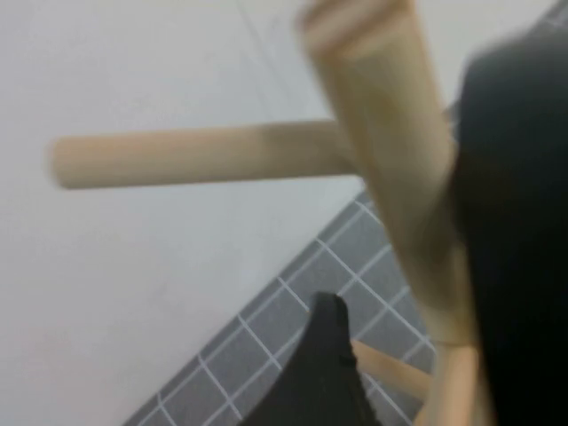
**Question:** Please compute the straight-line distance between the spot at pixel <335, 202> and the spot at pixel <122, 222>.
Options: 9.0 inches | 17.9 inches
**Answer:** 9.0 inches

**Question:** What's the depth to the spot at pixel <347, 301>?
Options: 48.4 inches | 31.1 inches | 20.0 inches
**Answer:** 20.0 inches

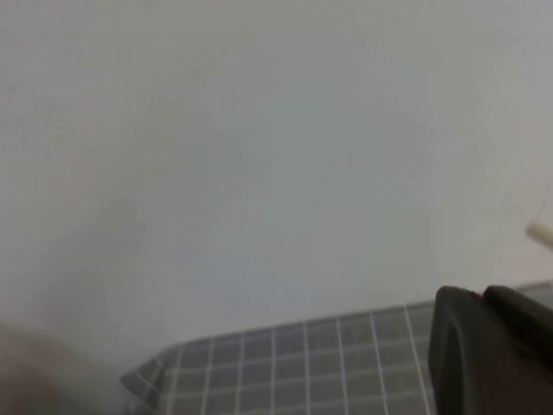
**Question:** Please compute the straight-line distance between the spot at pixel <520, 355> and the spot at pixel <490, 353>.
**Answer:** 0.2 inches.

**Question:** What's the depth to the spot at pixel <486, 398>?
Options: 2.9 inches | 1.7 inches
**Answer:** 2.9 inches

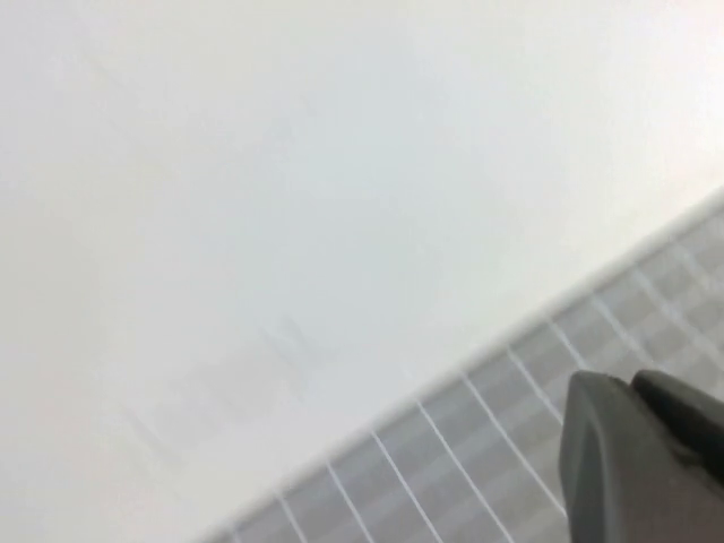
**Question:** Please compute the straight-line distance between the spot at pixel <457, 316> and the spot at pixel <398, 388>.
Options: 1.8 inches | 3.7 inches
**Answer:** 3.7 inches

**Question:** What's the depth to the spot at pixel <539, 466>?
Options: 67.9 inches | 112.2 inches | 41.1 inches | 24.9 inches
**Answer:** 24.9 inches

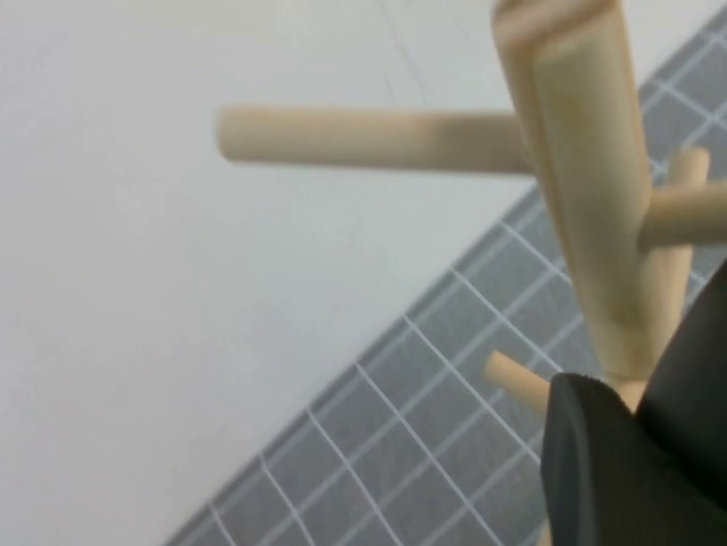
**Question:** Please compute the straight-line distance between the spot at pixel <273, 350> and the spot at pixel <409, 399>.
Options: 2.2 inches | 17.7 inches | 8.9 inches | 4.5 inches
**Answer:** 4.5 inches

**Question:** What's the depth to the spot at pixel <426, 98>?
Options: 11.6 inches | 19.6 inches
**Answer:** 19.6 inches

